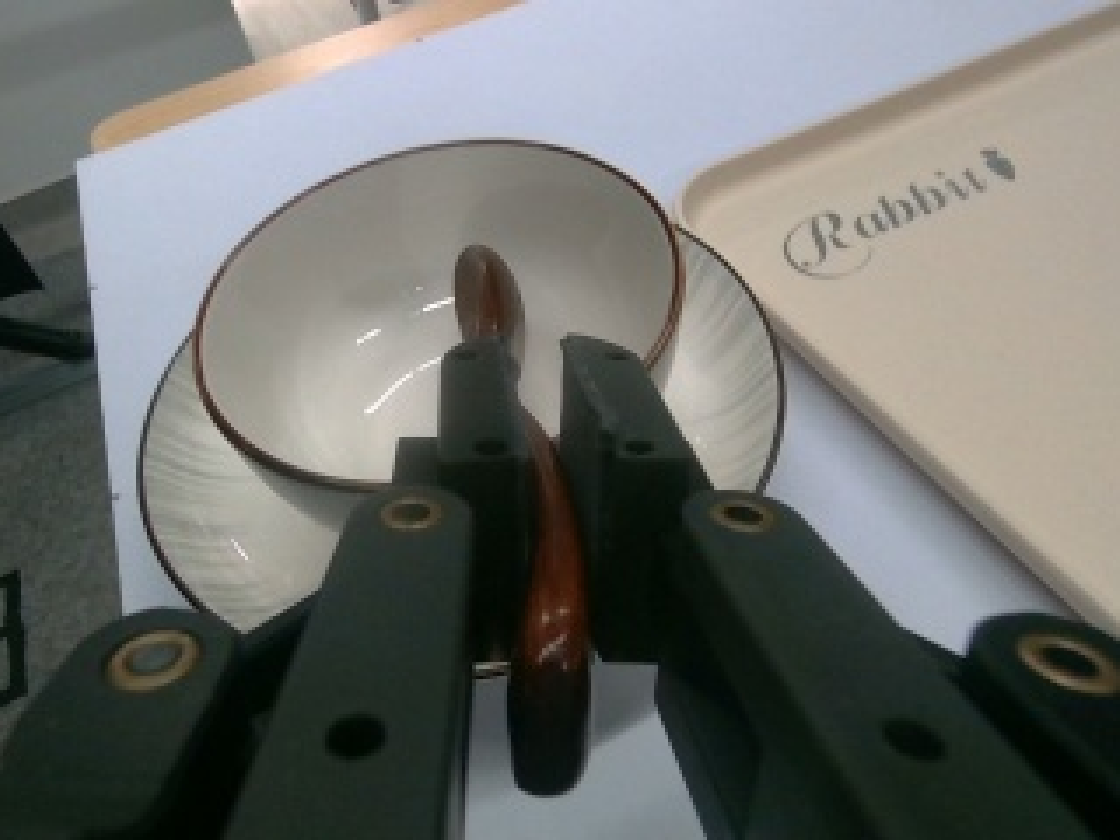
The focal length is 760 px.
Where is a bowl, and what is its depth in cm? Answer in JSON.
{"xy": [327, 327], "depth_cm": 21.8}
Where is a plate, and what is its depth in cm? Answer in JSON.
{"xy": [243, 526], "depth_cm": 21.1}
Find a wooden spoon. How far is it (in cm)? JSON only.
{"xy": [551, 645], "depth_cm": 8.2}
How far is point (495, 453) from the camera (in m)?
0.088
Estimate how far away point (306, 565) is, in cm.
20.7
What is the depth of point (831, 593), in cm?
6.5
